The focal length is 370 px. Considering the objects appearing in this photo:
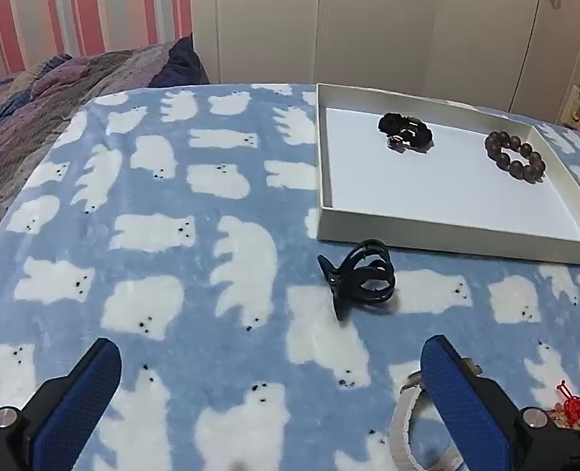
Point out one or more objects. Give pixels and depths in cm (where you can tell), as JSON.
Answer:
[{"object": "dark bead bracelet", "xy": [515, 156]}, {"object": "black hair tie", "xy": [405, 131]}, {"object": "beige band", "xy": [417, 431]}, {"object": "white tray", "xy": [453, 232], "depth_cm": 27.6}]

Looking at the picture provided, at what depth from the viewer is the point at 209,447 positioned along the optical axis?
177 mm

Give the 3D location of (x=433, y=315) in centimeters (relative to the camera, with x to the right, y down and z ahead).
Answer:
(10.6, 5.8, 25.2)

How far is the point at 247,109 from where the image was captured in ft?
1.430

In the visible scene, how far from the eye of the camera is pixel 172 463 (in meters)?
0.167

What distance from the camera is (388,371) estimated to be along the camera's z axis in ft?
0.722

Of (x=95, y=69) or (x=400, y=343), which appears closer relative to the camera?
(x=400, y=343)

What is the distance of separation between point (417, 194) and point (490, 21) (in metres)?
1.110

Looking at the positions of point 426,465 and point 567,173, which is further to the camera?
point 567,173

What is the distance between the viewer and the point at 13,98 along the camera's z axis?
38.00 inches

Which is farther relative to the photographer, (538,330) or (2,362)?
(538,330)

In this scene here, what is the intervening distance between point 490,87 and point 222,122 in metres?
1.204

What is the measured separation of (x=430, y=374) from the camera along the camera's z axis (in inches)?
4.14

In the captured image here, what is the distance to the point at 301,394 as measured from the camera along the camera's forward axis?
0.206 m

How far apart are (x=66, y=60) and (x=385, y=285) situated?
1509mm

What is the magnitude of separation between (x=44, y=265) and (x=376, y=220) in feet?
0.882

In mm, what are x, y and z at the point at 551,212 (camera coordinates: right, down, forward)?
(310, -27, 352)

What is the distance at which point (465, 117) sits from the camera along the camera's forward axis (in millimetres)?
441
